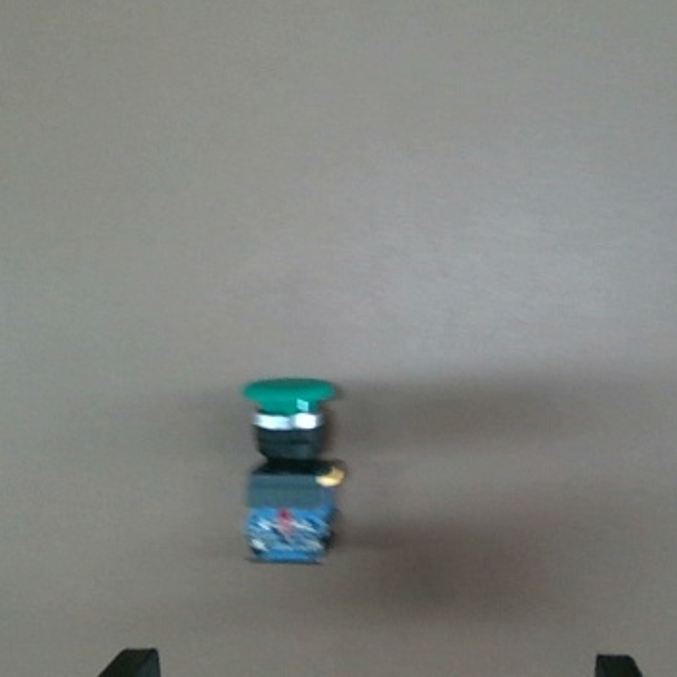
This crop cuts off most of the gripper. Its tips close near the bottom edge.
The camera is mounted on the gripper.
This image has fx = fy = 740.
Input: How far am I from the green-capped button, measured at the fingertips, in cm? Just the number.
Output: 18
